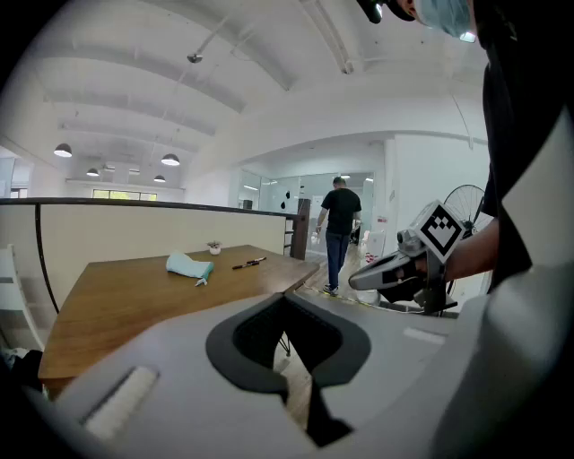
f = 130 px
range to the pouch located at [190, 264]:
0.46 m
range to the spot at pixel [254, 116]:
2.70 m
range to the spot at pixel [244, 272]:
0.55 m
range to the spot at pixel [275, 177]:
4.54 m
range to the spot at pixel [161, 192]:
3.75 m
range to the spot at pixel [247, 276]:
0.52 m
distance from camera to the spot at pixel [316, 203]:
3.87 m
